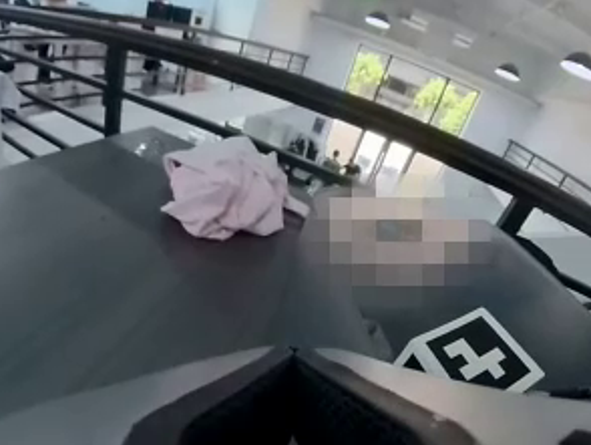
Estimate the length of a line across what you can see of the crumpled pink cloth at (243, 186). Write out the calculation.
True size ≈ 24.1 cm
Opposite edges: (172, 197), (285, 181)
Size in pixels = √((285 - 172)² + (197 - 181)²) = 114 px
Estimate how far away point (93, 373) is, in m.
0.27
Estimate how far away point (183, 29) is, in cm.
333.0
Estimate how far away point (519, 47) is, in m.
5.04
